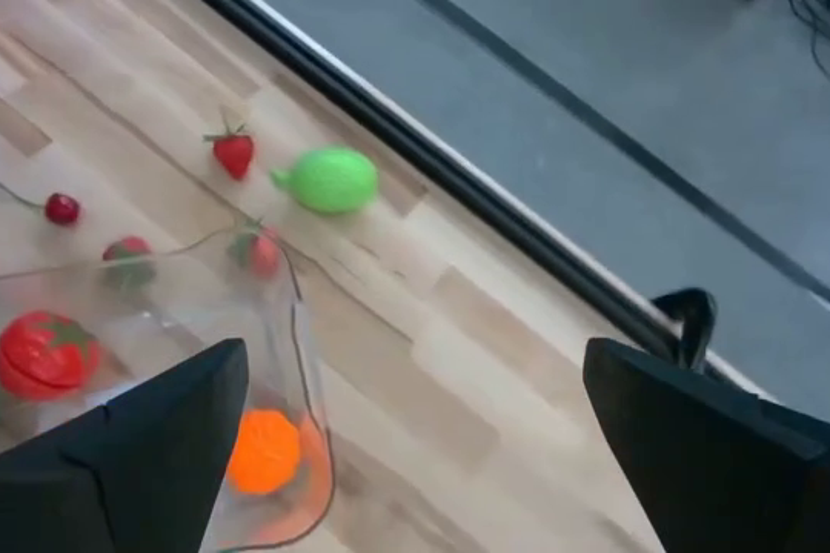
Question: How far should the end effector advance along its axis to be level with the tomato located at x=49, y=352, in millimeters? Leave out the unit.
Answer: 161

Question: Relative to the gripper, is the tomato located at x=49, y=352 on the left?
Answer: Yes

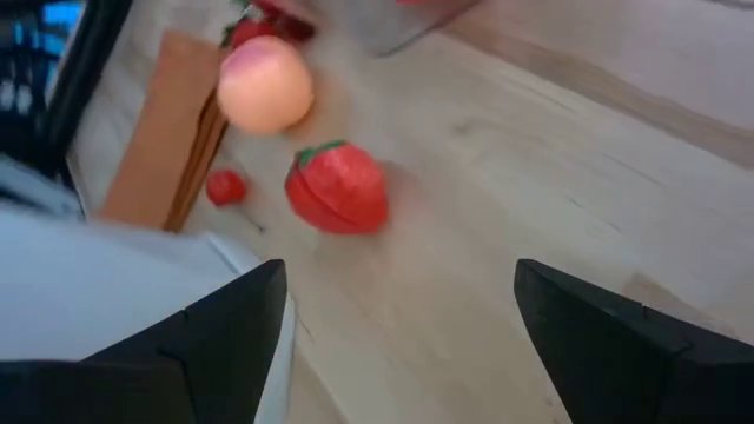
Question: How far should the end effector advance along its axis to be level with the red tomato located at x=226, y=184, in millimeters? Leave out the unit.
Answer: 140

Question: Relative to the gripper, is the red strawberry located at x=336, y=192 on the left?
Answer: Yes

